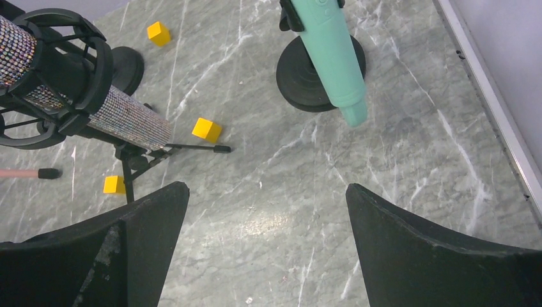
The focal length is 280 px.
Would you say point (44, 230) lies more than 25 centimeters from where the camera is? Return a boolean. True
Quick one: point (498, 223) nearer the lens than point (11, 96)? Return a boolean. False
What's the camera's distance to point (123, 66), in centimeters? 47.7 centimeters
Where along the depth axis is point (432, 217), counting from the camera, in centimeters? 28.1 centimeters
So how far away from us is point (451, 60) in this picture, in centimeters? 31.3 centimeters
Estimate depth: point (243, 147). Measure in centimeters. 37.5 centimeters
